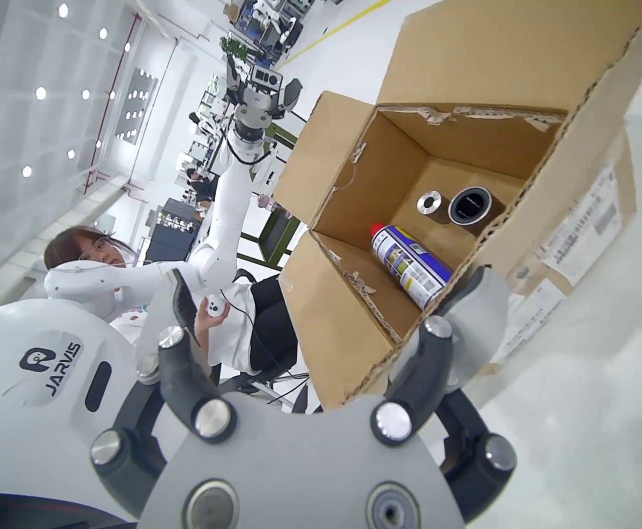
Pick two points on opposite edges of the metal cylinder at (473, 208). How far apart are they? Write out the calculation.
Physical size ≈ 5.1 cm
Edges: (458, 224), (490, 192)
Size in the image = √((490 - 458)² + (224 - 192)²) = 45 px
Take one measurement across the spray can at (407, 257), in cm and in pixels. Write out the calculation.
Physical size ≈ 6.2 cm
Edges: (392, 274), (420, 243)
Size in the image = √((420 - 392)² + (274 - 243)²) = 42 px
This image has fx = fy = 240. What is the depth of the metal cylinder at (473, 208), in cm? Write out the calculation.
Depth = focal length × physical size / size in the image = 240 × 5.1 / 45 = 27.2 cm
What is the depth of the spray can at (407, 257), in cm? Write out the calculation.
Depth = focal length × physical size / size in the image = 240 × 6.2 / 42 = 35.4 cm
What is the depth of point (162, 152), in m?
6.116
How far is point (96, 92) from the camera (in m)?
5.129
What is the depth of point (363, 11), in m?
2.497
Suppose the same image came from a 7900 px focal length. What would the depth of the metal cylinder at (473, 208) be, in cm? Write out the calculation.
Depth = focal length × physical size / size in the image = 7900 × 5.1 / 45 = 895.3 cm
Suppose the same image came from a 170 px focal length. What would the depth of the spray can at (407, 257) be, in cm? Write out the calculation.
Depth = focal length × physical size / size in the image = 170 × 6.2 / 42 = 25.1 cm
